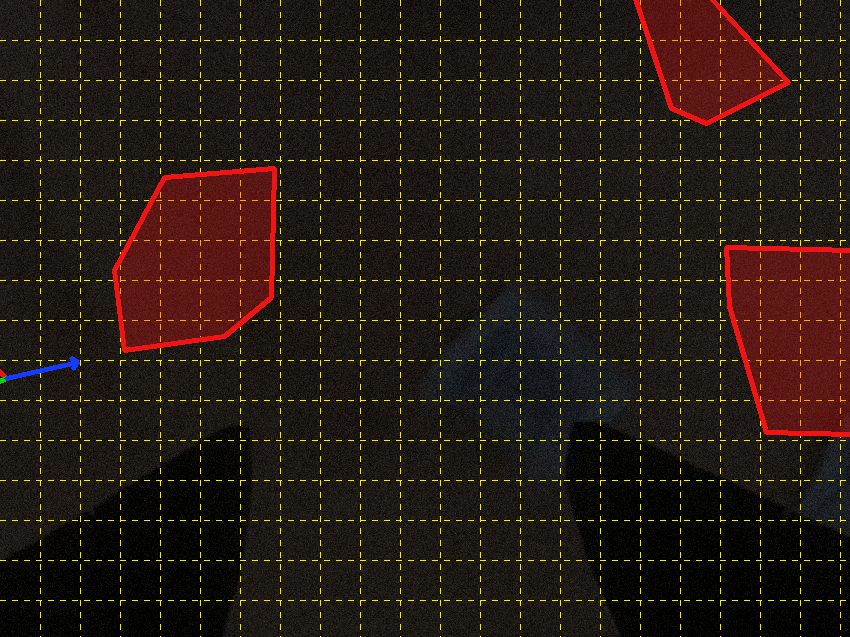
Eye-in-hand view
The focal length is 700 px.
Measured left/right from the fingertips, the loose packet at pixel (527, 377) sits 0.051 metres right.
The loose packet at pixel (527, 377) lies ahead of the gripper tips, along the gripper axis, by 0.113 metres.
